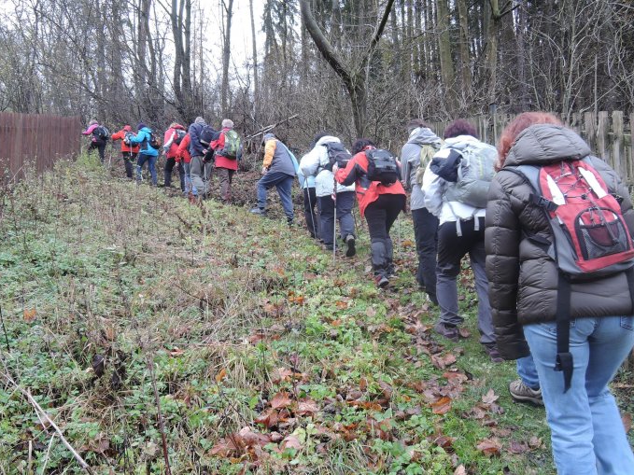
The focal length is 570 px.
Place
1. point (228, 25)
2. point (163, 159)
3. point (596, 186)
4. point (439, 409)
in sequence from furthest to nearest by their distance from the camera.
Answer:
point (228, 25)
point (163, 159)
point (439, 409)
point (596, 186)

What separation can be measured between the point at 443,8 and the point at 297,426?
19572 millimetres

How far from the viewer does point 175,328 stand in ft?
16.8

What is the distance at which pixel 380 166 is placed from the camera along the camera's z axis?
273 inches

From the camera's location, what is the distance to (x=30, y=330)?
4674 mm

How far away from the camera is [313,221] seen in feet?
34.2

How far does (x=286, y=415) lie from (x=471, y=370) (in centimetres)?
181

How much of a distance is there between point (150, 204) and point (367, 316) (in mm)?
6659

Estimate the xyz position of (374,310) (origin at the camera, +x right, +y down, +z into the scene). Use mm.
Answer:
(623, 783, 6081)

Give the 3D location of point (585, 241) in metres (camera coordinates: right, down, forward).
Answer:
(1.20, 0.02, 2.53)

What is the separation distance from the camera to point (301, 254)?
835 cm

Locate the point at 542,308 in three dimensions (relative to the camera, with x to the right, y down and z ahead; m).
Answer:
(1.05, 0.33, 2.63)

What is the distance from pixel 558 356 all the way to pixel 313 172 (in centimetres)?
726

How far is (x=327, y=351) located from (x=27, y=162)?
873 centimetres

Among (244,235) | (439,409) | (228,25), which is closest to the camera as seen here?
(439,409)

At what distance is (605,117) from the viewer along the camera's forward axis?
4604mm

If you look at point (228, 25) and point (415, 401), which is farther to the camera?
point (228, 25)

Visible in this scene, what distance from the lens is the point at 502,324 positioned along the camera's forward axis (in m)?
2.97

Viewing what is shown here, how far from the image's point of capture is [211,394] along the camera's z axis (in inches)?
163

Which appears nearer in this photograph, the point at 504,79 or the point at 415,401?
the point at 415,401

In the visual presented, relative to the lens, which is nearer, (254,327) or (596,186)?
(596,186)

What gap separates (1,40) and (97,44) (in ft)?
17.1

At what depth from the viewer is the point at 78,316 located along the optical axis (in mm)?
5063
